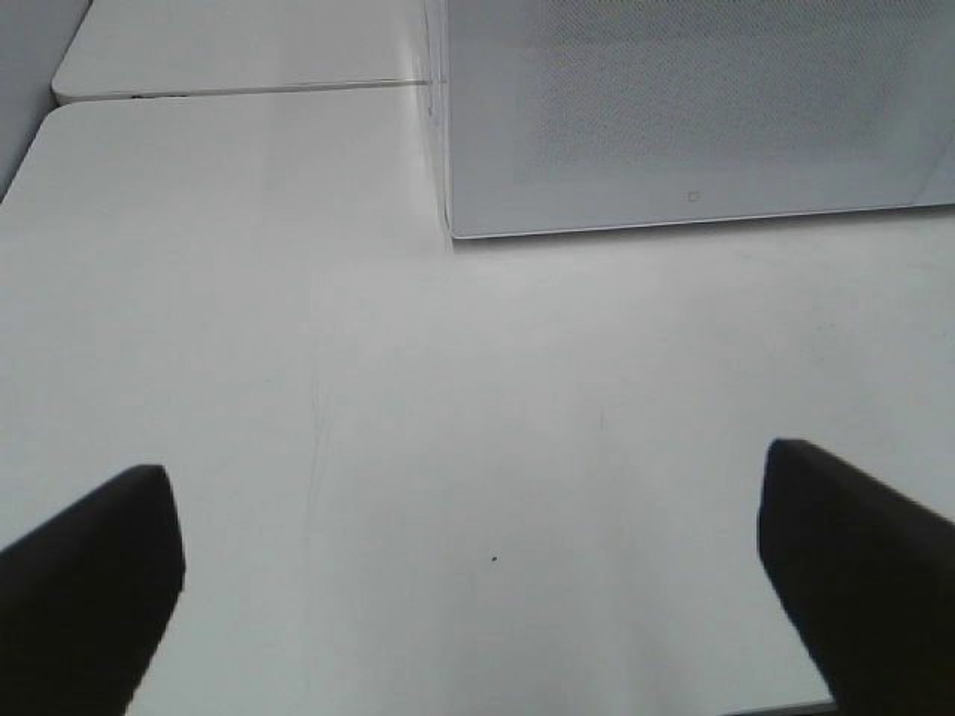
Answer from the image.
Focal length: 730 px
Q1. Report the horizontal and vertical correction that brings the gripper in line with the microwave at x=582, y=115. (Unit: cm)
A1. Needs 7.3 cm to the right and 3.1 cm up to point at the microwave at x=582, y=115.

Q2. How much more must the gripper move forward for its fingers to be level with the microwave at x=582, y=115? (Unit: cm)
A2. Approx. 37.6 cm.

